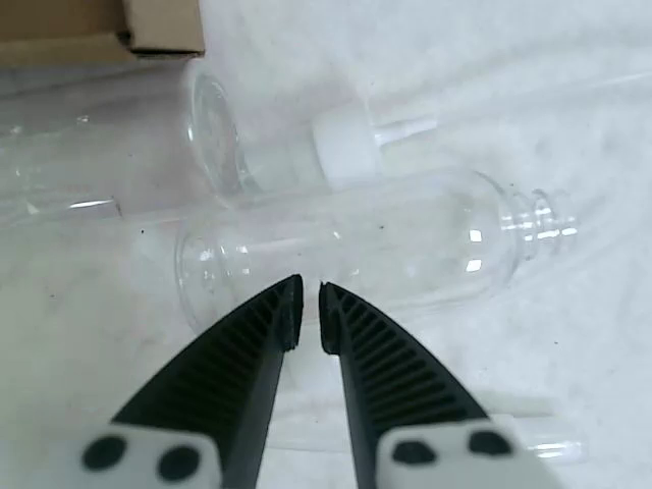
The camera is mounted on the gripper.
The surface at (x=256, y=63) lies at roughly 13.5 cm from the camera.
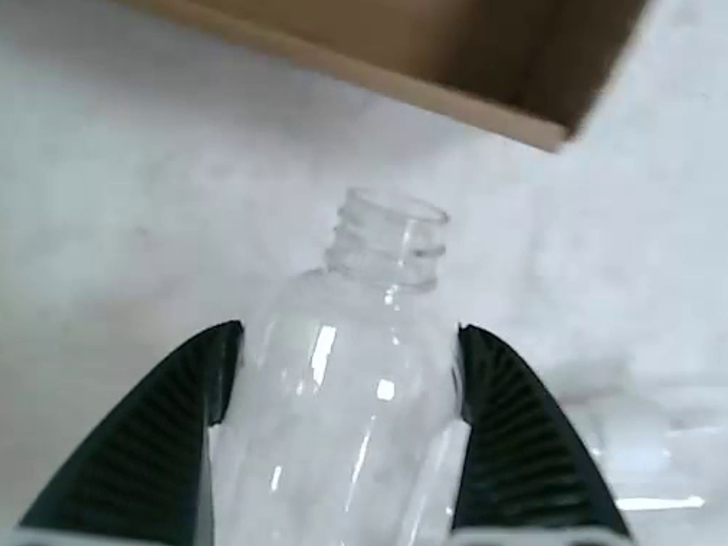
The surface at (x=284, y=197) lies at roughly 18.1 cm from the camera.
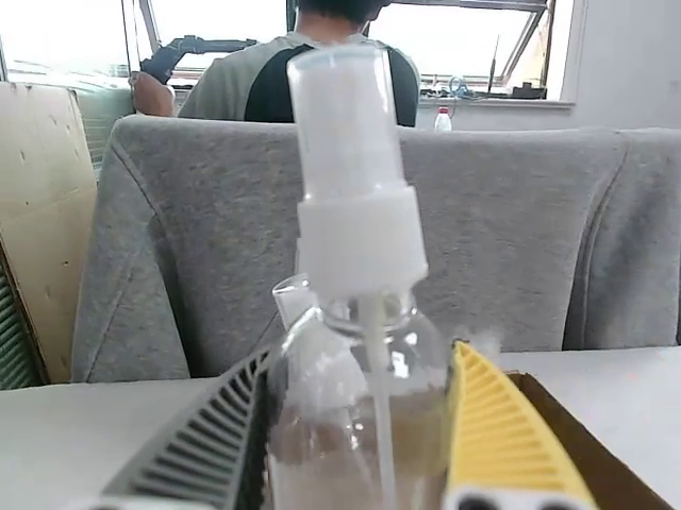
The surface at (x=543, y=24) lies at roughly 242.4 cm from the camera.
